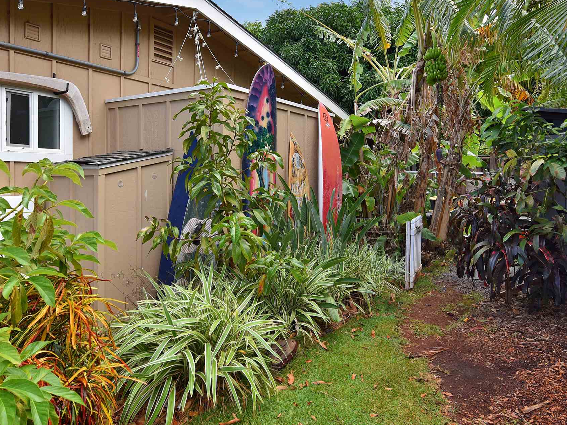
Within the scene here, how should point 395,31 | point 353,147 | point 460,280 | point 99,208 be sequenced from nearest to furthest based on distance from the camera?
point 99,208 < point 460,280 < point 353,147 < point 395,31

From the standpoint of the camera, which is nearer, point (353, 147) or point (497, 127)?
point (497, 127)

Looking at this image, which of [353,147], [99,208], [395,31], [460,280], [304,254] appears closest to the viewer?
[99,208]

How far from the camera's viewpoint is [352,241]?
240 inches

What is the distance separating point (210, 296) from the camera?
357 cm

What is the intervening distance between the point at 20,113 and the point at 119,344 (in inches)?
108

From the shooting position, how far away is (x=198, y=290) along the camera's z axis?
12.2 feet

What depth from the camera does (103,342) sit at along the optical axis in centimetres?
277

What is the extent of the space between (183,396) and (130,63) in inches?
165

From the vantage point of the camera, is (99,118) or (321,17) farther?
(321,17)

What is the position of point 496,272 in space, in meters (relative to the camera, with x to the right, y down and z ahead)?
(2.04, 0.56, 4.46)

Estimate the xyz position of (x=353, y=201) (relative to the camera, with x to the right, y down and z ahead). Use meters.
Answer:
(0.96, -0.17, 6.33)

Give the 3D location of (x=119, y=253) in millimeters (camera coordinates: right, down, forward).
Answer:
(-1405, 340, 3973)

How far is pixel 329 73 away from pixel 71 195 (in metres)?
13.0

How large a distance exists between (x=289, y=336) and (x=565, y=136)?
126 inches

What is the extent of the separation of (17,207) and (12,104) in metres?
2.87

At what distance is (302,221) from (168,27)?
3.21m

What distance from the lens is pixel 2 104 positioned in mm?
4390

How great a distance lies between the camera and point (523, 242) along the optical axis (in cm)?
417

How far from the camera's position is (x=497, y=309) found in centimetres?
468

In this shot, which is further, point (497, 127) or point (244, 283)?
point (497, 127)

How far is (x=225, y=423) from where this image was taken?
291cm

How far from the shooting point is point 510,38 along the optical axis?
392 centimetres
